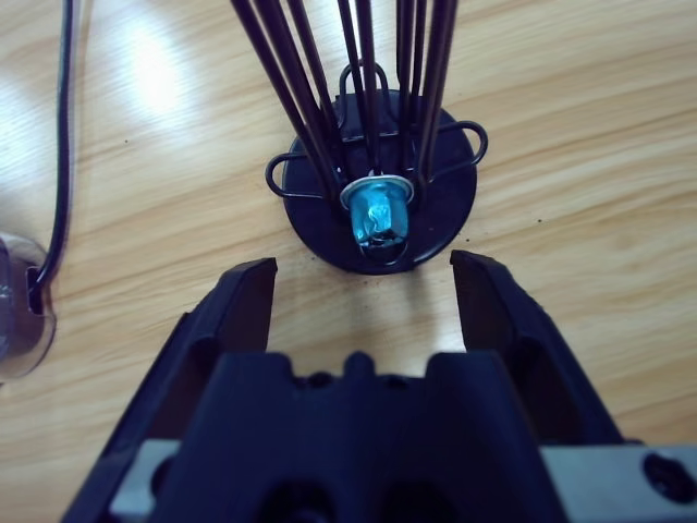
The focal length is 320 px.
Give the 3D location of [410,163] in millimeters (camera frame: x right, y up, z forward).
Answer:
(29, 62, 178)

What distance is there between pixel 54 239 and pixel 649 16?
403mm

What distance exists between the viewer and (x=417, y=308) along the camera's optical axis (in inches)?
6.99

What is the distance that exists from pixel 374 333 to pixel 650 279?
0.148 meters

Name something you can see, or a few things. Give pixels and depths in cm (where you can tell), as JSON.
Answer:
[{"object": "wire rods", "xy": [304, 88]}, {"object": "black capsule stand", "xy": [327, 234], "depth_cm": 18.3}, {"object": "blue capsule", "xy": [377, 218], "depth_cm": 14.6}]

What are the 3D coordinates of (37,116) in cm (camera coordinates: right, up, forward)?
(-23.4, 11.8, 22.7)

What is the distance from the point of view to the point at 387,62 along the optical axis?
20.4 cm

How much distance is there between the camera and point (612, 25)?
0.192 metres

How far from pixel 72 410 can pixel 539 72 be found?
34.6cm

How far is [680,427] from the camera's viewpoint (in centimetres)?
15.4

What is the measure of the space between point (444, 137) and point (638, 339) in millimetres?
147

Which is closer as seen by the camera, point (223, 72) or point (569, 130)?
point (569, 130)

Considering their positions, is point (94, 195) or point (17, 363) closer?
point (17, 363)

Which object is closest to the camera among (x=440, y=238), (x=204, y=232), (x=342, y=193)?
(x=342, y=193)

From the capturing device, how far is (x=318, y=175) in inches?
5.37

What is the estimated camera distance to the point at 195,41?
222 millimetres

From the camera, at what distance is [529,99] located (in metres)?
0.190

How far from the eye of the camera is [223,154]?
0.675 ft
